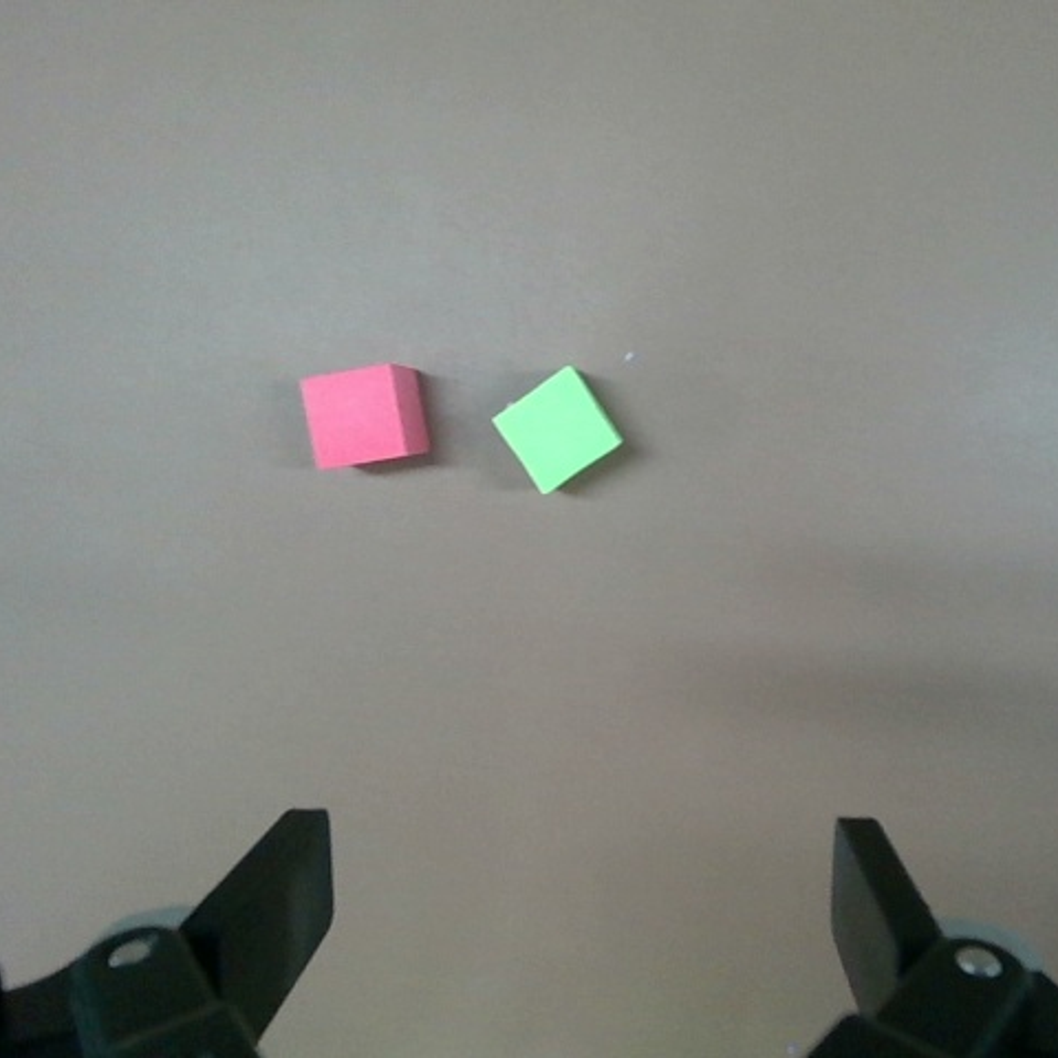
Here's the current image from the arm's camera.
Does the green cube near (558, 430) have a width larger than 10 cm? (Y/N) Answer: N.
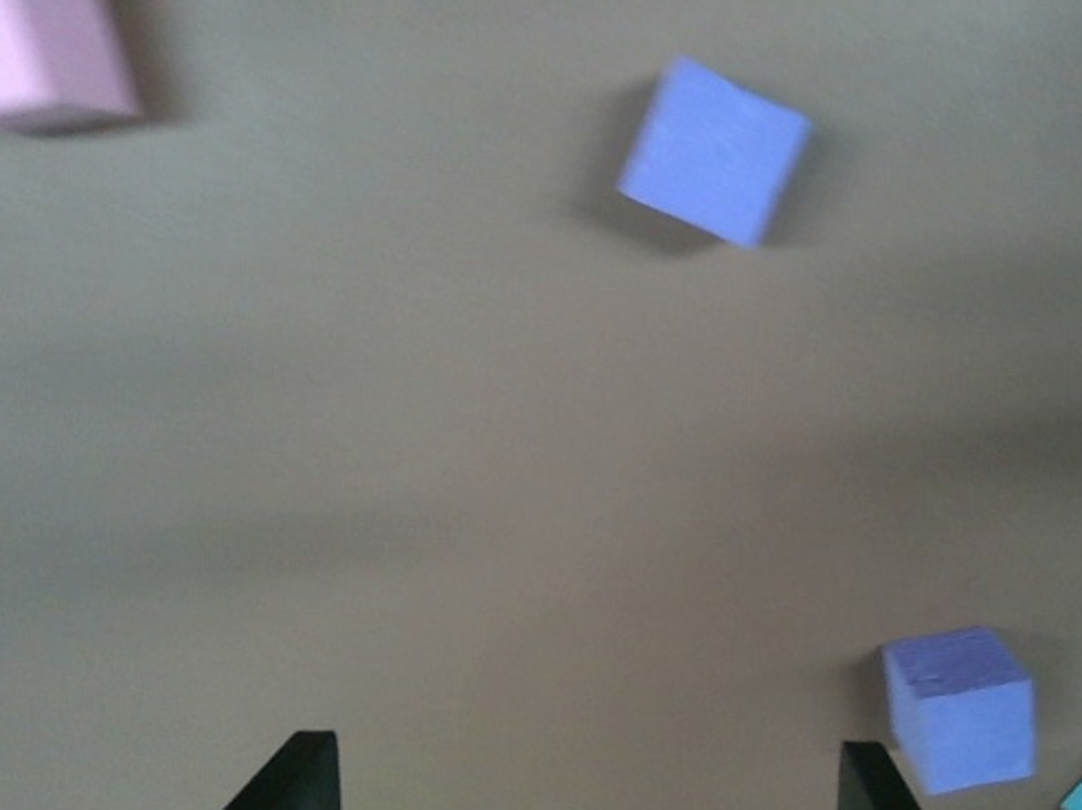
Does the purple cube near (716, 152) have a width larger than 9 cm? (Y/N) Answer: N.
